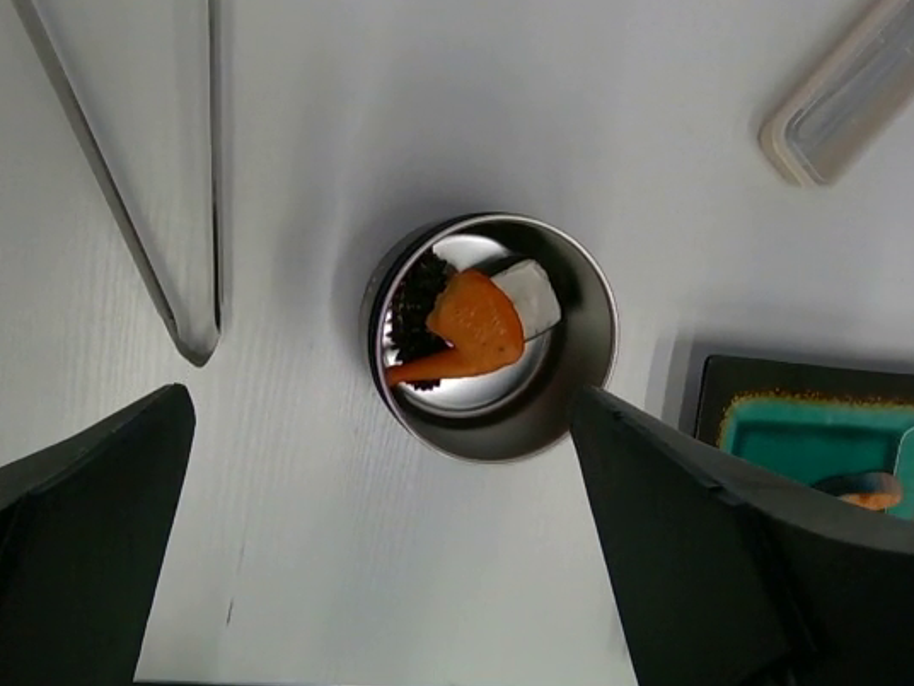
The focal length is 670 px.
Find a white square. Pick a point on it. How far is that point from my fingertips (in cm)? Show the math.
Where the fingertips would meet: at (386, 401), depth ≈ 14.9 cm
White square: at (532, 292), depth ≈ 34.5 cm
Ahead = object depth - fingertip depth = 34.5 - 14.9 = 19.6 cm
Right of the fingertips ≈ 7.4 cm
Down from the fingertips ≈ -3.1 cm
Distance = √(ahead² + right² + down²) = √(19.6² + 7.4² + (-3.1)²) = 21.2 cm
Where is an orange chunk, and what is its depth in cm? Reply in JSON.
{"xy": [469, 326], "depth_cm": 32.1}
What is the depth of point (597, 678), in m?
0.42
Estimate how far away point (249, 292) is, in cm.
34.6
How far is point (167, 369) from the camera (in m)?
0.34
